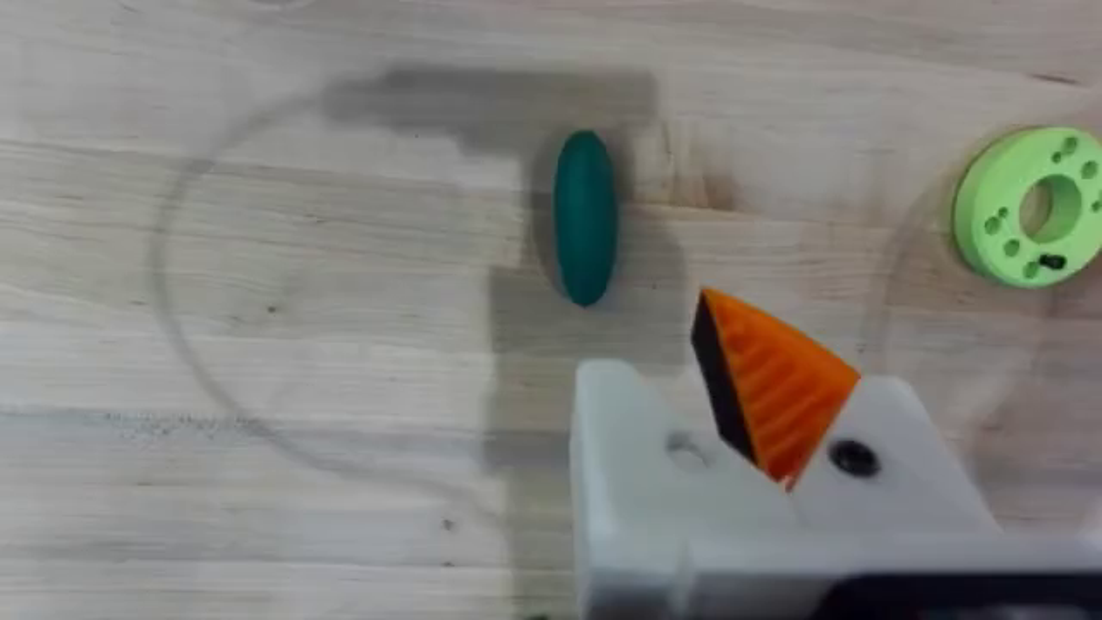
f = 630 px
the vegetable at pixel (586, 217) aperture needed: 3.4cm
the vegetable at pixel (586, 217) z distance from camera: 31.6cm
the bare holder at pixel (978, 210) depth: 35.8cm
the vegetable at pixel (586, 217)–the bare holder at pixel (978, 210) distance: 23.1cm
